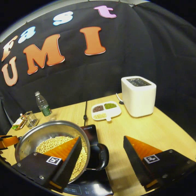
From this vantage point, how far off is the cooktop seen at (91,131), in centimeters? Digits only.
30.9
Need the closer of the spot at (74,155) and the spot at (108,111) to the camera.
spot at (74,155)
Hey, which is nearer the camera, the spot at (137,82) or the spot at (117,165)?
spot at (117,165)
What is the distance between the camera and the spot at (80,113), in centimeters? Digits only.
54.4
Depth comparison between the spot at (134,98) and the spot at (138,70): which is farther?
spot at (138,70)
